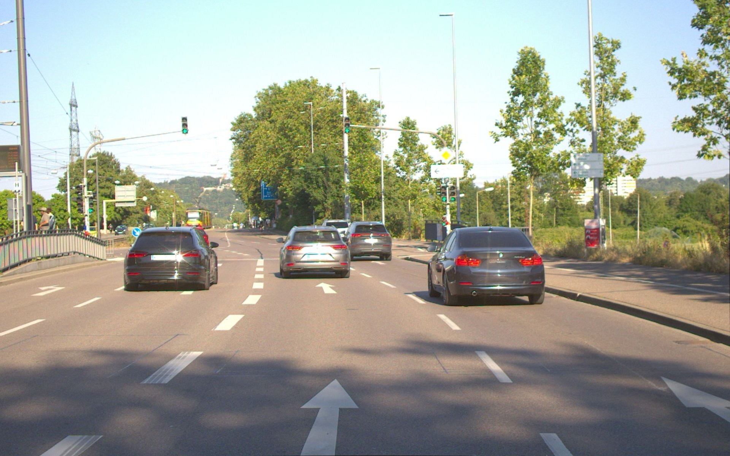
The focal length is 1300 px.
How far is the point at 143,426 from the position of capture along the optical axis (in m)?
9.87

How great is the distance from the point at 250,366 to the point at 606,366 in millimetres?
3743

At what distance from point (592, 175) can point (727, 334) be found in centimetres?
2437

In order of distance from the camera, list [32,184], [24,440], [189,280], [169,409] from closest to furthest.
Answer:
[24,440] < [169,409] < [189,280] < [32,184]

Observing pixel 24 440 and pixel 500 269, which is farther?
pixel 500 269

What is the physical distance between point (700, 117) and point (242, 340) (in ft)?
60.9

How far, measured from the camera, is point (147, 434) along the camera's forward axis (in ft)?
31.4

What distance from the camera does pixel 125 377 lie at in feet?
42.1

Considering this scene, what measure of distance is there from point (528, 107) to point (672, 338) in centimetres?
3963

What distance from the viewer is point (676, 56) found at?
30483mm

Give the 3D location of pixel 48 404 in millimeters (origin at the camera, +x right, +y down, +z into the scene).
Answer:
(-2654, 1520, 10995)

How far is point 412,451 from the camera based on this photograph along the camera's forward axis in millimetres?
8716

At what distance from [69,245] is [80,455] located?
1457 inches

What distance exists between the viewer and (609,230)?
3989 cm

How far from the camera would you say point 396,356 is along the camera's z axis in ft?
48.8

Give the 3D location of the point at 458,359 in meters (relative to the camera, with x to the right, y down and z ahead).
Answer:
(1.06, 1.50, 14.44)

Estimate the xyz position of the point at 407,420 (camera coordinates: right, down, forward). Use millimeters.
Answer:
(351, 1540, 10250)

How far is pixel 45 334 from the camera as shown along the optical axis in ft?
58.5

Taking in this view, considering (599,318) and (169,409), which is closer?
(169,409)

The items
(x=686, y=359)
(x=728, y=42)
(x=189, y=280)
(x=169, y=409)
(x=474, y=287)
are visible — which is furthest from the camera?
(x=728, y=42)

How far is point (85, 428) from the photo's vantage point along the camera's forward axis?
9.79 meters

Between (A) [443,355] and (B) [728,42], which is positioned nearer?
(A) [443,355]

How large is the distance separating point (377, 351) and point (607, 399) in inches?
175
